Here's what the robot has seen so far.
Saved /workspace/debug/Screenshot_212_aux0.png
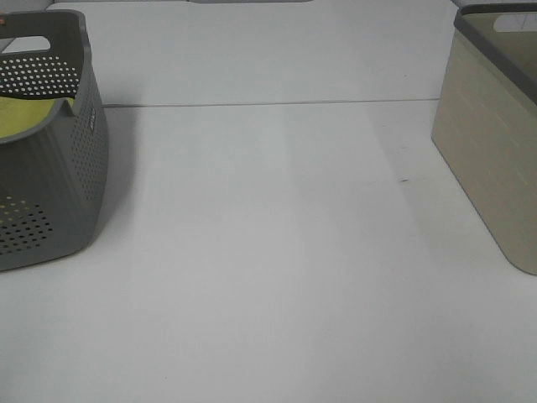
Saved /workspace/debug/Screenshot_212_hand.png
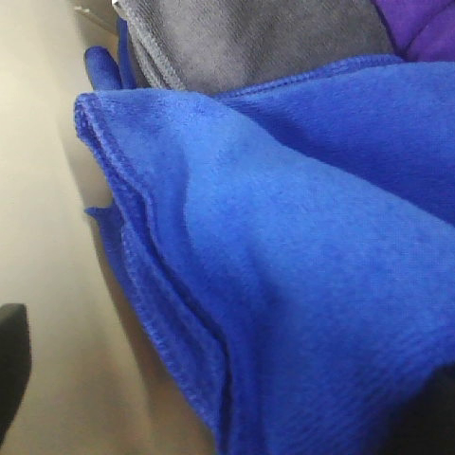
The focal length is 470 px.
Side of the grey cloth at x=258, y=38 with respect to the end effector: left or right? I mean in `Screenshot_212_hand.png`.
Right.
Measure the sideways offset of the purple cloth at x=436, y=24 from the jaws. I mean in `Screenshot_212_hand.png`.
Right by 9.6 cm.
